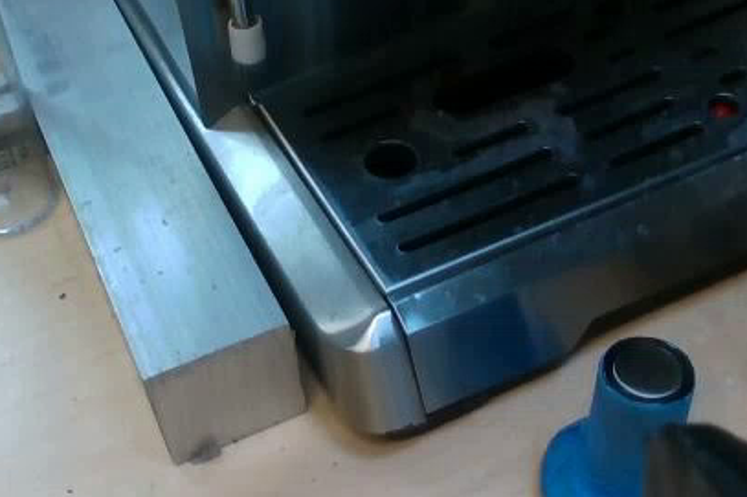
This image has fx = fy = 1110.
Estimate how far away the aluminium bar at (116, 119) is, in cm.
43.2
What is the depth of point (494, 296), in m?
0.352
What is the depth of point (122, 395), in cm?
41.0
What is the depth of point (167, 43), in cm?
43.9
